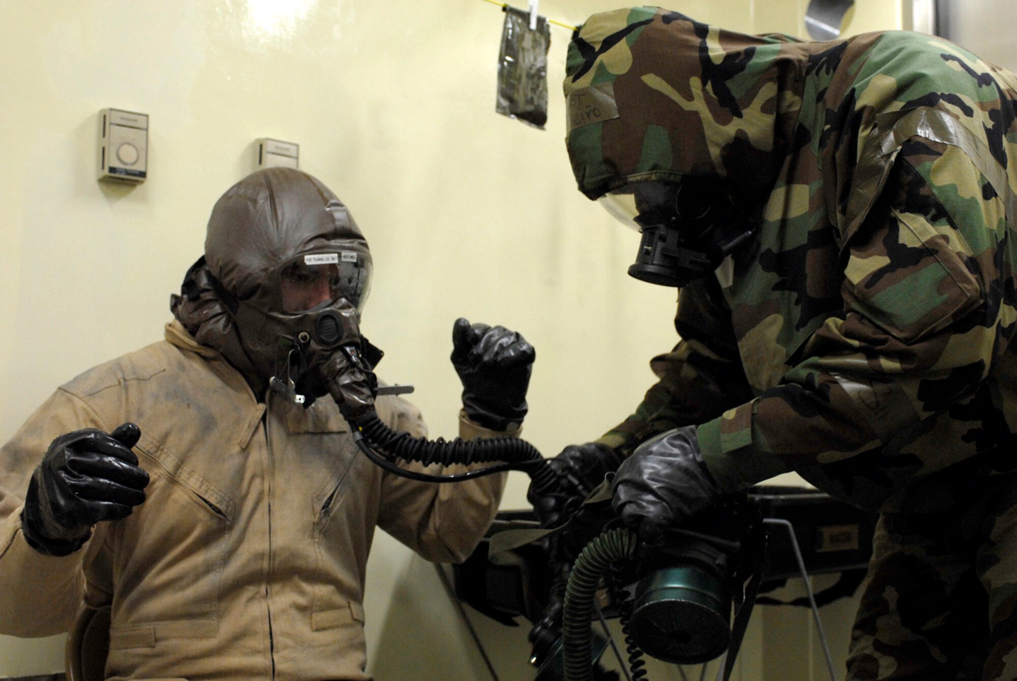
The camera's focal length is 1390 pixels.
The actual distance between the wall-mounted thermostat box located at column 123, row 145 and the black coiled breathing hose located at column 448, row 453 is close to 0.76 m.
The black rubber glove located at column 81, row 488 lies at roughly 1.70 m from the camera.
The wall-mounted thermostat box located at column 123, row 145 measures 0.08 m across.
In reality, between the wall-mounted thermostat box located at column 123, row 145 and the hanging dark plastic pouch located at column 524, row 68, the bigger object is the hanging dark plastic pouch.
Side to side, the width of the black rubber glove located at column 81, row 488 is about 0.12 m.
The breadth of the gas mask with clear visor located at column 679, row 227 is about 0.15 m.
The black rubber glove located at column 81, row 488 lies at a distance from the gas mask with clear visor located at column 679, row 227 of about 0.83 m.
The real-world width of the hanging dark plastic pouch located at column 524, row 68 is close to 0.09 m.
